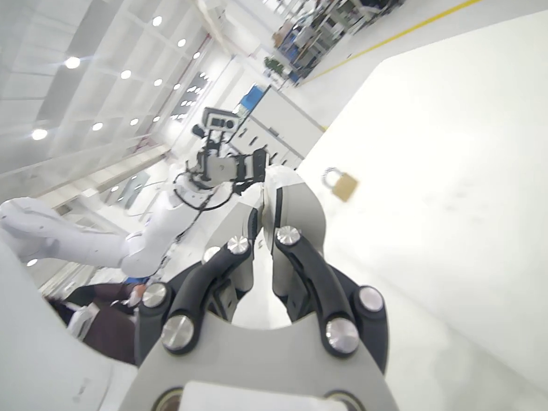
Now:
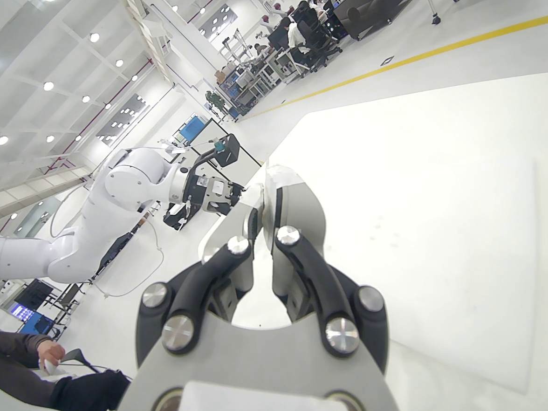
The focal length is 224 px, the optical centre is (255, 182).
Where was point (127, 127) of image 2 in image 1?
[195, 104]
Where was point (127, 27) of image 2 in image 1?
[184, 4]
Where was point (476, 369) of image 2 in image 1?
out of view
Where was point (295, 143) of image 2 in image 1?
[372, 97]
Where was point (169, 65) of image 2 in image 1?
[227, 36]
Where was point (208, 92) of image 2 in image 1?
[266, 58]
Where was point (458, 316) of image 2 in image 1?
out of view
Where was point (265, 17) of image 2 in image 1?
out of view
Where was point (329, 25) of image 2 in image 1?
out of view
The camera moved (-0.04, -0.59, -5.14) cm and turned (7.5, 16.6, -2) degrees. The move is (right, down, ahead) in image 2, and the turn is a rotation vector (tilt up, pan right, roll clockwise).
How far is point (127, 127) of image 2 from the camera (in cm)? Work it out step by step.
Same point in image 1: (195, 104)
Lens distortion: small
Without the rotation = (195, 104) rotated by (-7.5, -16.6, 2) degrees = (124, 125)
Disparity in x = 124 − 127 = -3 px, too small to triangulate
Estimated depth ≈ 585.9 cm
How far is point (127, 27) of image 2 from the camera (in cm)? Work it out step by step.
Same point in image 1: (184, 4)
Lens distortion: too large to triangulate
Estimated depth ≈ 439.4 cm
